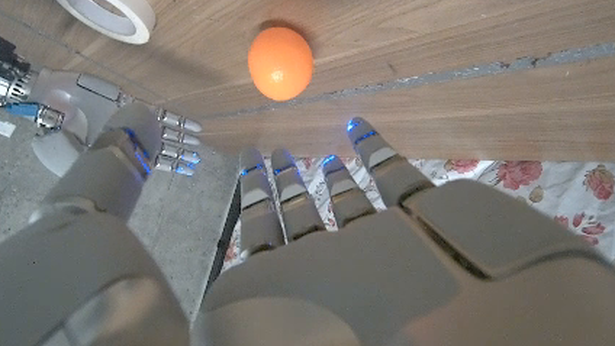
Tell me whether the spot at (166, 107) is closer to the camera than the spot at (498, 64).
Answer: no
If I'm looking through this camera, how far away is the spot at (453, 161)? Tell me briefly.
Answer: Roughly 60.7 cm.
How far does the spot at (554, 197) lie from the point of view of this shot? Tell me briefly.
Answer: Approximately 48.5 cm.
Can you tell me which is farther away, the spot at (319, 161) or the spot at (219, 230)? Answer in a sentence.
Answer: The spot at (219, 230) sits farther back.
